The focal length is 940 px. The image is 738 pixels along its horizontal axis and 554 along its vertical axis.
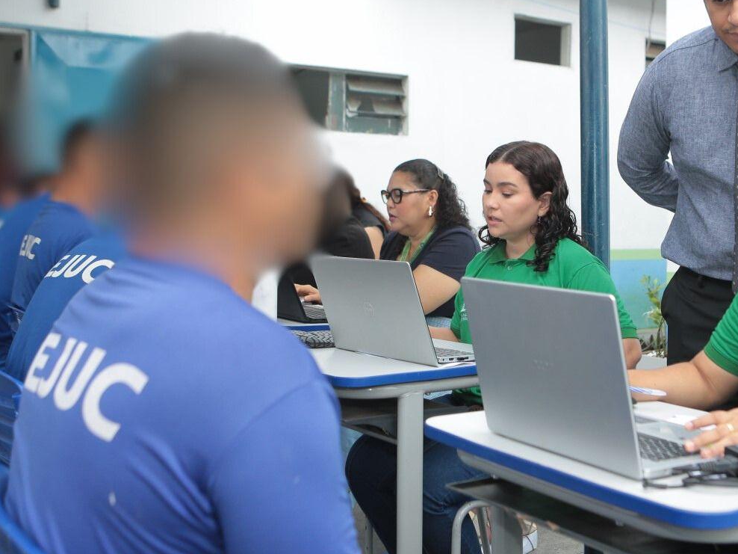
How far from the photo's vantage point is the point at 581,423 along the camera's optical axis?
142cm

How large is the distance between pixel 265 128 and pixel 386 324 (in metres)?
1.80

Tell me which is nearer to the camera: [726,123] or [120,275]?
[120,275]

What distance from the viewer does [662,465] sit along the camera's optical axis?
1379 mm

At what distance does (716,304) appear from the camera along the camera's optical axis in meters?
2.31

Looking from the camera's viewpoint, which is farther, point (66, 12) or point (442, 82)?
point (442, 82)

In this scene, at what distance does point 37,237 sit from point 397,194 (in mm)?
1357

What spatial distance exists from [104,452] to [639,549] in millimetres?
925

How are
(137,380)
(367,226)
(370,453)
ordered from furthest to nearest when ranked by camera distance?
(367,226) → (370,453) → (137,380)

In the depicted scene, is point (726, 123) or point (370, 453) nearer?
point (726, 123)

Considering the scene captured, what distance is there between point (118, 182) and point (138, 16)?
5.83 metres

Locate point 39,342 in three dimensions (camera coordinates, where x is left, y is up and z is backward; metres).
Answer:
(0.79, -0.16, -2.35)

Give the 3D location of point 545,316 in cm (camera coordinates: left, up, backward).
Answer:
(-27, -6, -142)

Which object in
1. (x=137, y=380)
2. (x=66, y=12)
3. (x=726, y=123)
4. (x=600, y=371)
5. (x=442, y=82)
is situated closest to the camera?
(x=137, y=380)

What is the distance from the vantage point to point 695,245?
2.35 metres

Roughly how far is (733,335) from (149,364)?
1.41 meters

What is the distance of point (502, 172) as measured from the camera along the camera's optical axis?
285cm

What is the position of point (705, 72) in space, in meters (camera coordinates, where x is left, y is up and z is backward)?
(-0.87, 0.53, -2.35)

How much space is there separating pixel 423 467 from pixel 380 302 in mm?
474

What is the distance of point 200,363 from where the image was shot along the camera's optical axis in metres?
0.84

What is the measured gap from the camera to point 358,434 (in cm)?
360

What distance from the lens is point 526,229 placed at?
2.86 m

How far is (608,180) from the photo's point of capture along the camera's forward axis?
2.93 meters
